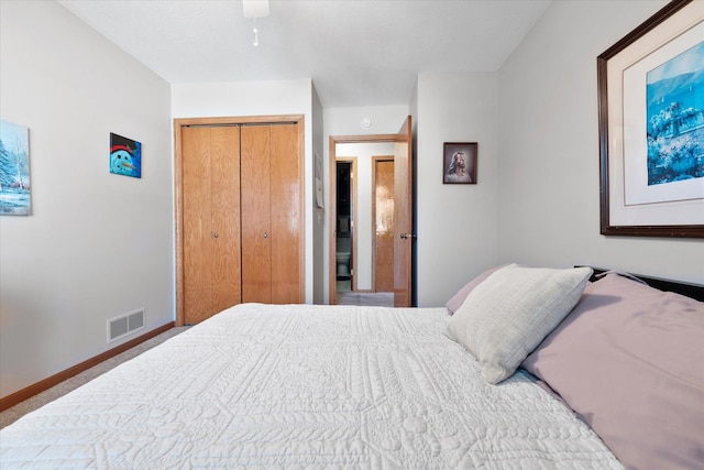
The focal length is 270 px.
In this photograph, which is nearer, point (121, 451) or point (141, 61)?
point (121, 451)

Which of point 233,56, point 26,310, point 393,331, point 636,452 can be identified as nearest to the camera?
point 636,452

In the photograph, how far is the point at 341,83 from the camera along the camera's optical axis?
2.77m

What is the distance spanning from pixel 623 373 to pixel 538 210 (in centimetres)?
155

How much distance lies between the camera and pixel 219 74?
102 inches

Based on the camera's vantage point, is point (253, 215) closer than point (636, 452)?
No

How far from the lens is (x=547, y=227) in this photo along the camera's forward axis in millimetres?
1789

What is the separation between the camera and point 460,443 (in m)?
0.55

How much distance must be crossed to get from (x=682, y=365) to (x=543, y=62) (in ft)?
6.64

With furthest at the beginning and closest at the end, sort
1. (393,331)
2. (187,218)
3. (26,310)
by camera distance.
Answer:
(187,218)
(26,310)
(393,331)

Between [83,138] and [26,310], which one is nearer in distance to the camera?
[26,310]

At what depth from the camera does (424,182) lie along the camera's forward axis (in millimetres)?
2572

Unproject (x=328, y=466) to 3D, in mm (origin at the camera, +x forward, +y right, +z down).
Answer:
(495, -44, 425)

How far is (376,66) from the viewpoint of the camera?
248 cm

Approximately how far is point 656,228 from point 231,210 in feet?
9.80

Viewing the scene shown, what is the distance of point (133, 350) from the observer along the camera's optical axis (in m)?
2.27

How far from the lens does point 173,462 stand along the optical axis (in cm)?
50

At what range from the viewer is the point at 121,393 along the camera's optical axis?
0.70 metres

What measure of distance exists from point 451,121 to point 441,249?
1.21 metres

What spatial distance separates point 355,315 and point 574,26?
2.03m

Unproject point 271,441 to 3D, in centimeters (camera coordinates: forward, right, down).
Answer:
(55, -17, 42)

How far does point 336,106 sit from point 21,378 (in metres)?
3.48

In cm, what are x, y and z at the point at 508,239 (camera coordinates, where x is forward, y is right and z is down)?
(230, 134, 4)
